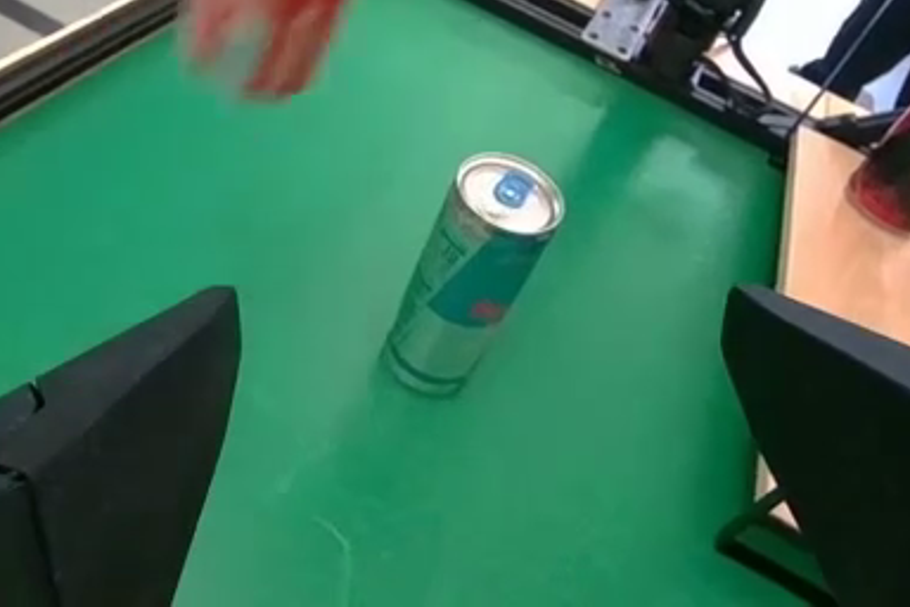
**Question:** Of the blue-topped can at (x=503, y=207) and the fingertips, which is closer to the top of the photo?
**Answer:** the blue-topped can at (x=503, y=207)

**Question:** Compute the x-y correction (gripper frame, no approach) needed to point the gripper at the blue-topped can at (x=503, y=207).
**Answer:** 3.0 cm to the right; 6.9 cm down

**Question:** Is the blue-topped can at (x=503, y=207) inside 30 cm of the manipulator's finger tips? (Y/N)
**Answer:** Y

